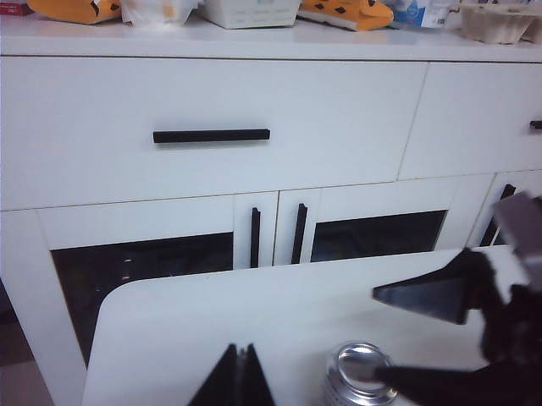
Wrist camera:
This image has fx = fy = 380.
Q: Which sideways error, right or left from the camera's view, does the handle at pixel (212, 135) have when the gripper is the reference?
A: left
Q: If the drawer at pixel (81, 117) were slid straight up to the top edge of the photo, would it still be in the left half?
A: yes
